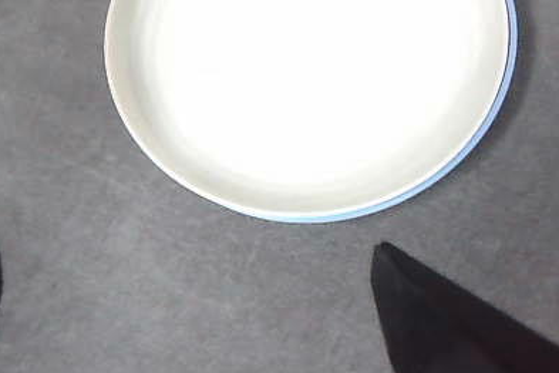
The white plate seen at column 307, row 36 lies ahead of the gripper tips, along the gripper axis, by 0.24 metres.
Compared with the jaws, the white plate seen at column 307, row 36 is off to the right.
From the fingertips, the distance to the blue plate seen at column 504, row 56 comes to 0.24 metres.
